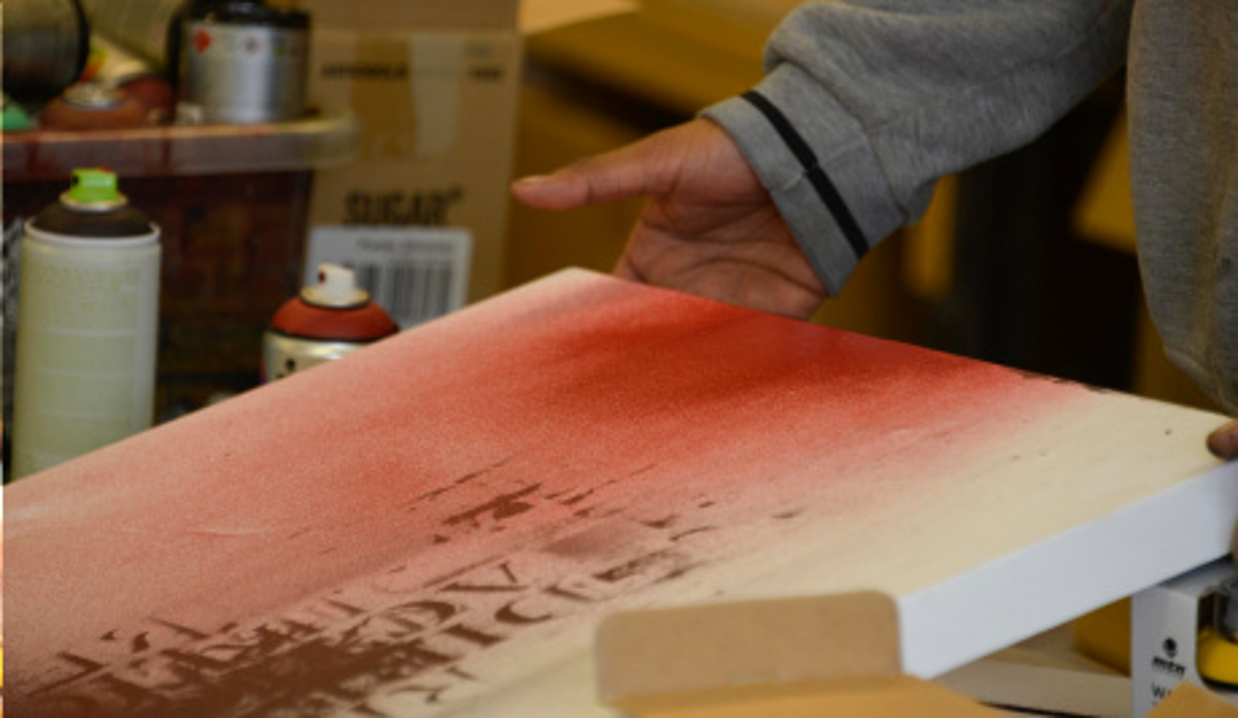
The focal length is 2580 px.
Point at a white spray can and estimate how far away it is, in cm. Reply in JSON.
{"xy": [84, 325], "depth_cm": 128.3}
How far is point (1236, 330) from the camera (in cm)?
120.9
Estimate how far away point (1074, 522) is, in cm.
100.6
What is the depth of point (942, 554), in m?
0.992
